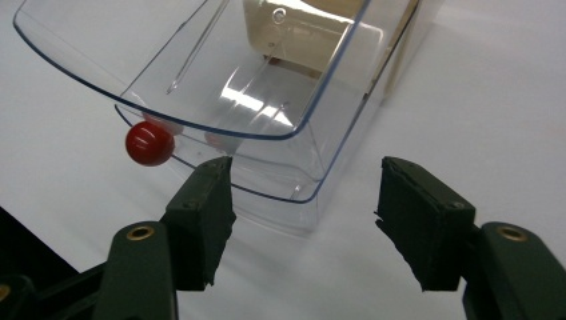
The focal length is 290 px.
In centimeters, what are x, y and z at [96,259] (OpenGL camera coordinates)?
(-11.4, -6.1, -17.6)

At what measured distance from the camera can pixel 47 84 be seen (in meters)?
0.28

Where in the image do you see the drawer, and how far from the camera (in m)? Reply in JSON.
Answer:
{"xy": [220, 86], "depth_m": 0.258}

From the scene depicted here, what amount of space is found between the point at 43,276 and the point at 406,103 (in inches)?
10.89

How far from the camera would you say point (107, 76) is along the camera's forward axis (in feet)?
0.91

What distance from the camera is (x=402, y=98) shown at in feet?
0.78

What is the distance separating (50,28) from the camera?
1.101ft

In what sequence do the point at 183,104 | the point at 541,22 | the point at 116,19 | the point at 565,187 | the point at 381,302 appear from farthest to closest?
1. the point at 116,19
2. the point at 541,22
3. the point at 183,104
4. the point at 565,187
5. the point at 381,302

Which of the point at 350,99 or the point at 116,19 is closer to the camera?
the point at 350,99

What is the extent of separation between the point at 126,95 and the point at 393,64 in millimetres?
242

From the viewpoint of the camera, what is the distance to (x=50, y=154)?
227 millimetres

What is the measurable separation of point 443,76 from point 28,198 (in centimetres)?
33.8

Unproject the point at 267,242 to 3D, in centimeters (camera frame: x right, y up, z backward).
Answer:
(-0.9, -5.0, -17.6)

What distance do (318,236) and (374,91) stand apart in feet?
0.44

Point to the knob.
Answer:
[148, 143]

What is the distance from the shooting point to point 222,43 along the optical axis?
29.6cm

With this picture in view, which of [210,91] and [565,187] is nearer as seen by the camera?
[565,187]

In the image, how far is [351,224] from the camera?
17.9cm

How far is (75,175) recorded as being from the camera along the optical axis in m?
0.21
